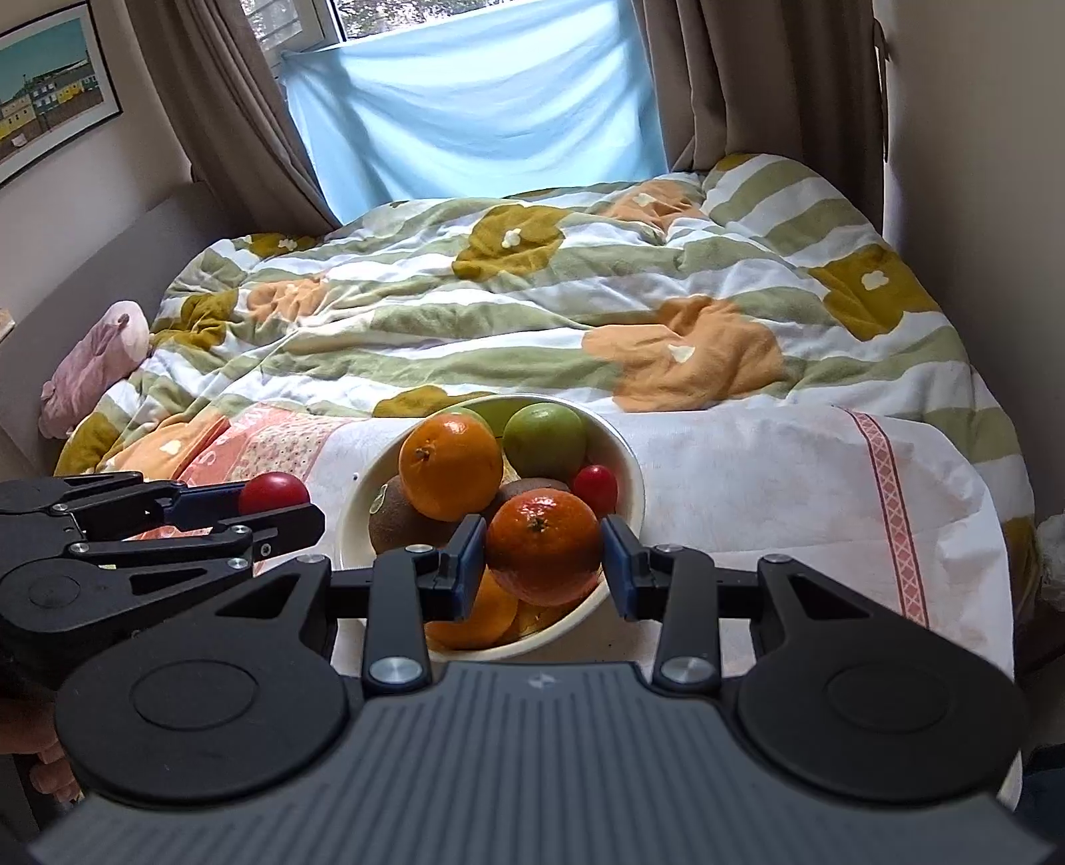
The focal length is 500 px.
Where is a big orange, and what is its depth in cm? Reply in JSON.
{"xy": [449, 458], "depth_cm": 26.3}
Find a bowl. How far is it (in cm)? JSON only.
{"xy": [608, 448], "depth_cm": 31.5}
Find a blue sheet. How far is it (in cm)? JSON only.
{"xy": [526, 94], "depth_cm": 125.9}
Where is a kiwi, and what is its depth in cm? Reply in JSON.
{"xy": [397, 527], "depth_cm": 29.2}
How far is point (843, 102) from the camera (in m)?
0.894
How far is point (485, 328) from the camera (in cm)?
83.4
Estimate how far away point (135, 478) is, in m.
0.167
